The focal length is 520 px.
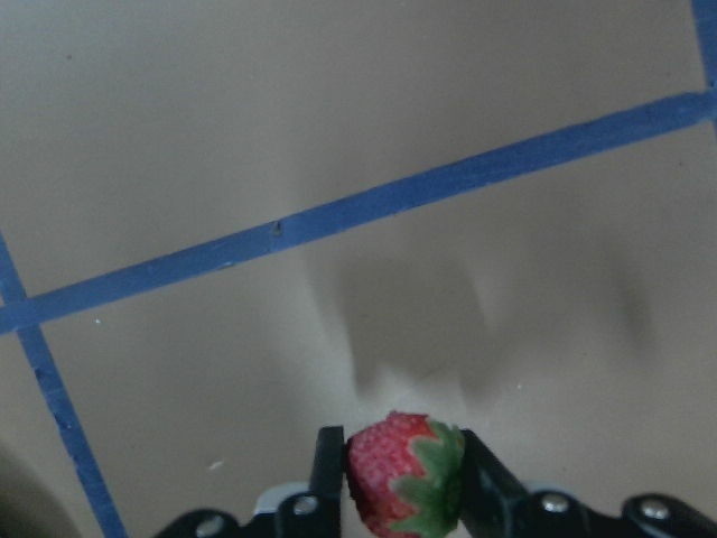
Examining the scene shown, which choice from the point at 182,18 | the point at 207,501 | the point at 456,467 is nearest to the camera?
the point at 456,467

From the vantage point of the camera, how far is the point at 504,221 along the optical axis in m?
0.160

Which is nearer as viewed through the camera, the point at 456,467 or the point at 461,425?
the point at 456,467

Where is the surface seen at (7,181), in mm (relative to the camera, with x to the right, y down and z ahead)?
(-120, -31, 176)

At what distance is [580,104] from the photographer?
15.2 centimetres

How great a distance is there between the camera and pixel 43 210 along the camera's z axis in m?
0.177

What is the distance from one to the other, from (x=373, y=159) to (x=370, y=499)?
3.85 inches

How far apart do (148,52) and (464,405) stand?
0.500 feet

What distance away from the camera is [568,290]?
0.162 m

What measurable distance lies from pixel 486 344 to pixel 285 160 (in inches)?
3.44

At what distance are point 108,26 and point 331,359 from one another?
0.128 m

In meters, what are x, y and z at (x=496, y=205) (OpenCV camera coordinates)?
(0.042, -0.020, 0.160)

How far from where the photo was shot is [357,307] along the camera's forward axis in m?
0.171

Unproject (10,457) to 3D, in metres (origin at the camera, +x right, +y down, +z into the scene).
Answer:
(-0.134, 0.072, 0.198)

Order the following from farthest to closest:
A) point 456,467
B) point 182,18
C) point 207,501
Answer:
point 207,501, point 182,18, point 456,467

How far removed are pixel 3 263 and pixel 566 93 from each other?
0.638 feet

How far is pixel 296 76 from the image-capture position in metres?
0.159

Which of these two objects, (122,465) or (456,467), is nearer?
(456,467)

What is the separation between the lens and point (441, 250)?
0.164 meters

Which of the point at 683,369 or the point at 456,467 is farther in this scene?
the point at 683,369

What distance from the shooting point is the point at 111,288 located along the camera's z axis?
179mm

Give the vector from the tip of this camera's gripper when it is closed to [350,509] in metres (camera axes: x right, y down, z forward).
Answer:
(-0.016, 0.023, 0.016)

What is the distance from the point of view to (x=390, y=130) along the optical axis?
159 millimetres

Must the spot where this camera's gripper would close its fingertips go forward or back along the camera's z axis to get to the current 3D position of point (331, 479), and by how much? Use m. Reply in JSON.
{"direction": "back", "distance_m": 0.033}

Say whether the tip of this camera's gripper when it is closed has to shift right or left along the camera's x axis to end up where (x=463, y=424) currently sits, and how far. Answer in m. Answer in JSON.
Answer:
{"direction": "right", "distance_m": 0.022}

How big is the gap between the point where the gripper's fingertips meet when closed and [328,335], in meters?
0.045

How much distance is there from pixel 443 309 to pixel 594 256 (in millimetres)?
49
